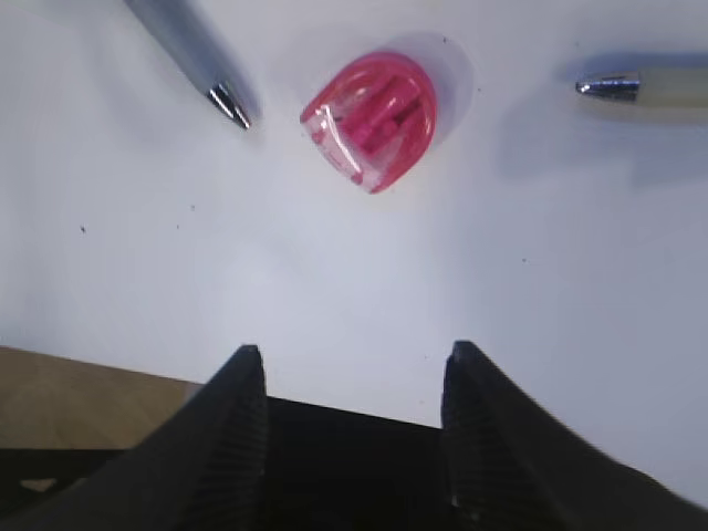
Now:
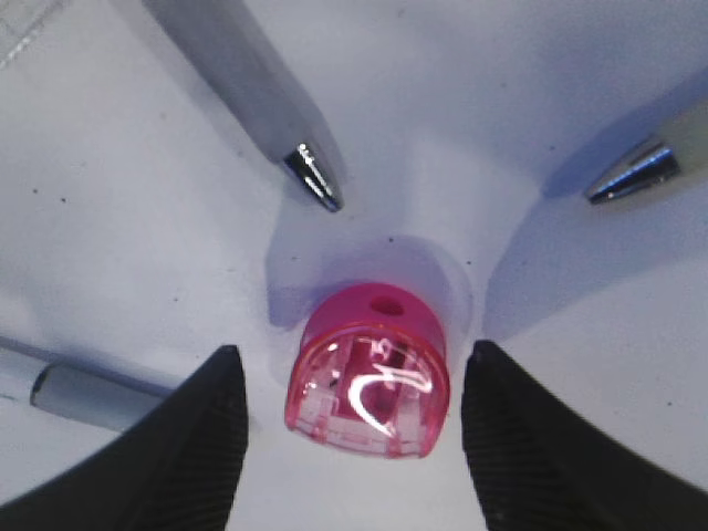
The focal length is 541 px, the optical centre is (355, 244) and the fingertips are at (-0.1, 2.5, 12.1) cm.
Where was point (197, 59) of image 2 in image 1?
out of view
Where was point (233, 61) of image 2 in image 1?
out of view
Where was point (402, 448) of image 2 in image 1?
[363, 180]
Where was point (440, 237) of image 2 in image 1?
[474, 59]
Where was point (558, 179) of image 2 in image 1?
[566, 68]
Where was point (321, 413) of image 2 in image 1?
[324, 128]
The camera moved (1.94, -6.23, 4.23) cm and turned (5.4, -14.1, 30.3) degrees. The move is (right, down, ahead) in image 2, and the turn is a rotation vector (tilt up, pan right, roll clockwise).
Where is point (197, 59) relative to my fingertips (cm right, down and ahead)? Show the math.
Match in image 1: out of view, so can't triangulate
Estimated depth ≈ 10.4 cm
Right of the camera = (x − centre x) × depth ÷ focal length = (197 − 355) × 10.4 ÷ 541 = -3.0 cm
Down from the camera = (y − centre y) × depth ÷ focal length = (59 − 244) × 10.4 ÷ 541 = -3.6 cm
Offset = (right, down, depth) − fingertips = (-3.0, -3.6, 10.4) − (-0.1, 2.5, 12.1) = (-2.9, -6.1, -1.7) cm
If I closed now, would that point be between the fingertips? no
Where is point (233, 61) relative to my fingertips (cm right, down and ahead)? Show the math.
Match in image 1: out of view, so can't triangulate
Estimated depth ≈ 10.3 cm
Right of the camera = (x − centre x) × depth ÷ focal length = (233 − 355) × 10.3 ÷ 541 = -2.3 cm
Down from the camera = (y − centre y) × depth ÷ focal length = (61 − 244) × 10.3 ÷ 541 = -3.5 cm
Offset = (right, down, depth) − fingertips = (-2.3, -3.5, 10.3) − (-0.1, 2.5, 12.1) = (-2.2, -6.0, -1.8) cm
If I closed now, would that point be between the fingertips? no
